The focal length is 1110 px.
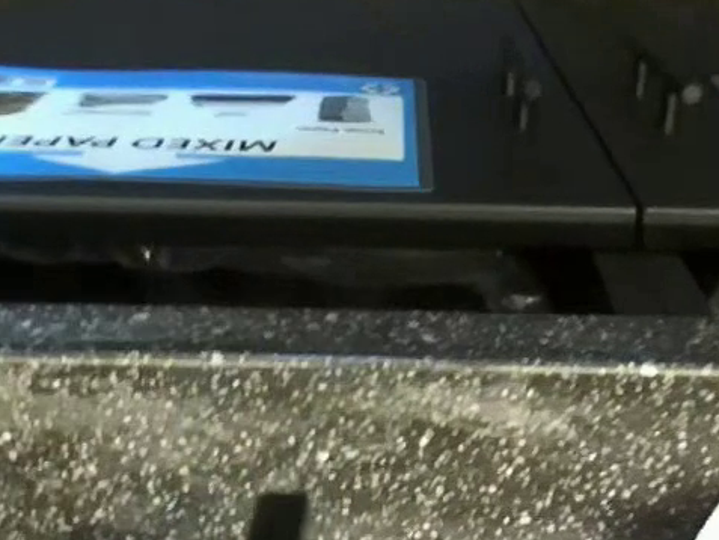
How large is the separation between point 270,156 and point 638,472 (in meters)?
0.282

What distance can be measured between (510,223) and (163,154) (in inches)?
6.91

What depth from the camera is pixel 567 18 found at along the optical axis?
36.13 inches

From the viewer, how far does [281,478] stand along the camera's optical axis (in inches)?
13.21

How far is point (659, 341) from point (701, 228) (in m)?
0.174

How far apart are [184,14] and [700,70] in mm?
419

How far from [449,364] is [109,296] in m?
0.260

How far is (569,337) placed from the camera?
0.332 meters

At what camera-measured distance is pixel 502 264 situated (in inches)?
19.87

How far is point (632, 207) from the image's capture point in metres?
0.492

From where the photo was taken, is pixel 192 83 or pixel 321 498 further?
pixel 192 83

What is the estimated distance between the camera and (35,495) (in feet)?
1.117

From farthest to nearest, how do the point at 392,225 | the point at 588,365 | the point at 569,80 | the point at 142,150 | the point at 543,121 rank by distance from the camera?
the point at 569,80
the point at 543,121
the point at 142,150
the point at 392,225
the point at 588,365

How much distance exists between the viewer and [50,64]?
0.736 m

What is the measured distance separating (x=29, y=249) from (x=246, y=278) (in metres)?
0.099

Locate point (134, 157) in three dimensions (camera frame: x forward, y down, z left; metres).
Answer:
(0.544, -0.053, 0.108)

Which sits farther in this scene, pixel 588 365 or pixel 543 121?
pixel 543 121

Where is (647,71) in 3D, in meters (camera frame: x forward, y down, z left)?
(0.667, -0.117, -0.171)

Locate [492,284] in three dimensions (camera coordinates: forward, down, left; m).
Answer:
(0.508, 0.007, -0.061)

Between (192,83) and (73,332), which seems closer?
(73,332)

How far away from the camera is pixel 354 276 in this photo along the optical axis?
513 mm

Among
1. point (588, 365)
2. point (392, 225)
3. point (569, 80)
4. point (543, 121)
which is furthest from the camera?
point (569, 80)

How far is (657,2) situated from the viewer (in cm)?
102.8
